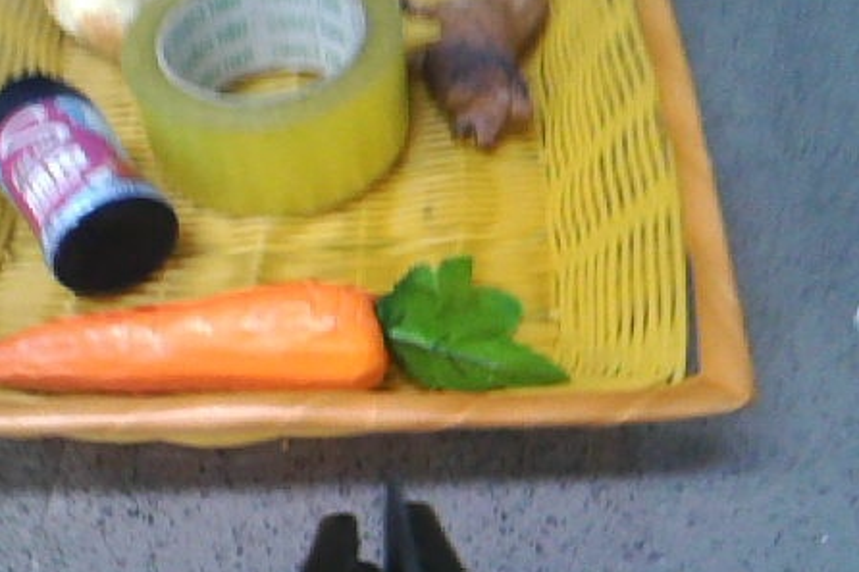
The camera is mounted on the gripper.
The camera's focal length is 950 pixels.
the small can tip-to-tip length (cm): 8.7
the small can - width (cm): 4.1
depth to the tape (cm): 34.5
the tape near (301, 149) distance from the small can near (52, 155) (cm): 8.7
